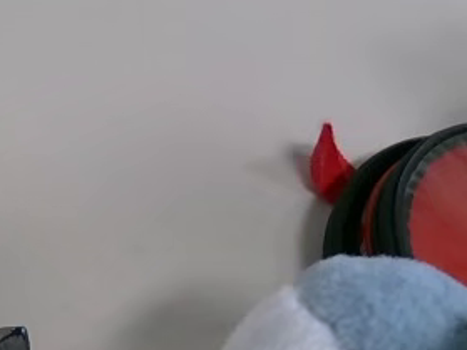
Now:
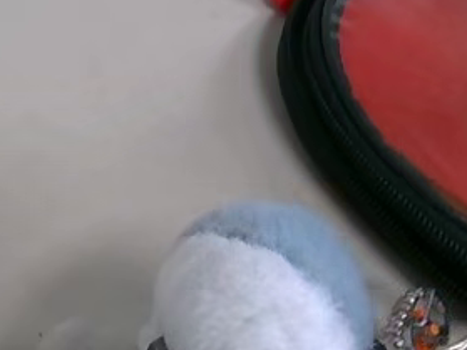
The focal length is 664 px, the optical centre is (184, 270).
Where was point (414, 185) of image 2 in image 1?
out of view
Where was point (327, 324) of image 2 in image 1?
moved
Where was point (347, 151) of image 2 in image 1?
out of view
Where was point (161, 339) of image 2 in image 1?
on the gripper
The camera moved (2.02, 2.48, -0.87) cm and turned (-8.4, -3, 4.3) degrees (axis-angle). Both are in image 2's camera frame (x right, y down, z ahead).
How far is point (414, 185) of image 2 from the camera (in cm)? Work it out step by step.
Same point in image 1: out of view, so can't triangulate
Depth: about 16.8 cm
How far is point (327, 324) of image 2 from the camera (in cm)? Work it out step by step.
Same point in image 1: it moved, so can't triangulate
Depth: about 7.2 cm
